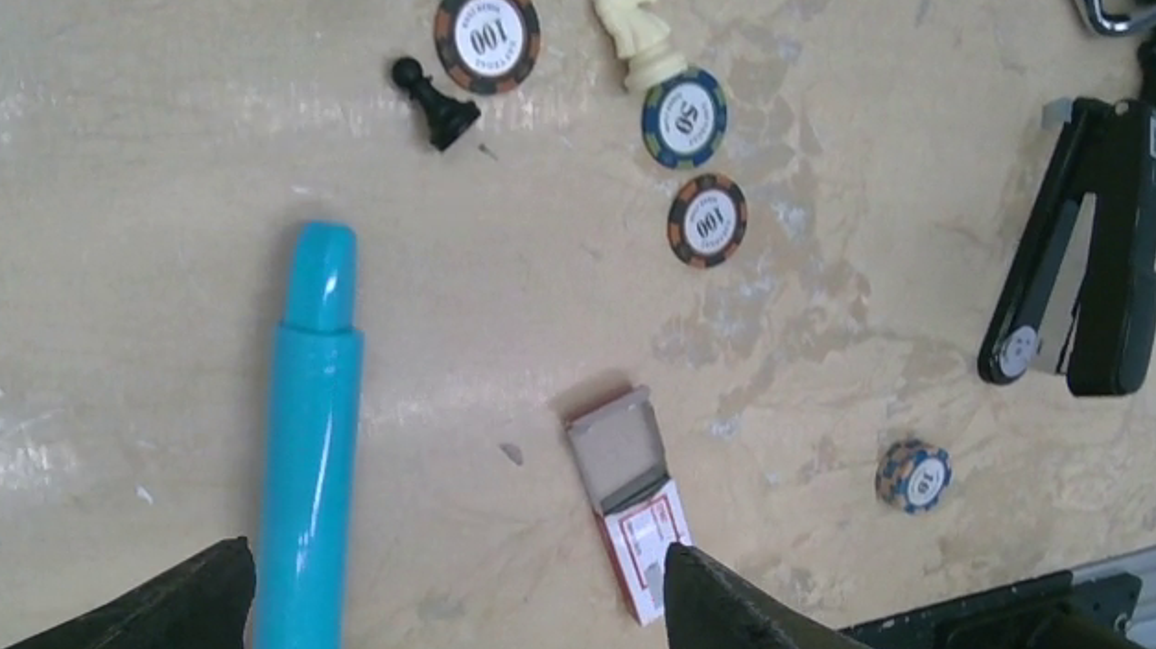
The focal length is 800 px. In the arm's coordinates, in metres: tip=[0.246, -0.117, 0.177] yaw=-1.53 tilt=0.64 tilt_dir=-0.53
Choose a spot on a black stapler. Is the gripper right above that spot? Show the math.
Black stapler: pixel (1072, 343)
Spot straight below the gripper: (321, 379)
Gap right in the image ≈ 0.381 m
Gap up in the image ≈ -0.014 m (as if seen from straight overhead; perspective puts the point's pixel above the landing spot)
Image right, in the arm's axes = (cos(yaw), sin(yaw)) = (cos(-1.53), sin(-1.53)) = (0.041, -0.999)
Image up, in the arm's axes = (-sin(yaw), cos(yaw)) = (0.999, 0.041)
Move = gap right · image right + gap up · image up = 0.381 · (0.041, -0.999) + (-0.014) · (0.999, 0.041) = (0.002, -0.381) m
New position = tip + move = (0.246, -0.117) + (0.002, -0.381) = (0.248, -0.498) m
Length of the move = √(0.002² + (-0.381)²) = 0.381 m
Lined up (within 0.02 m)? 0.381 ≥ 0.02, so no
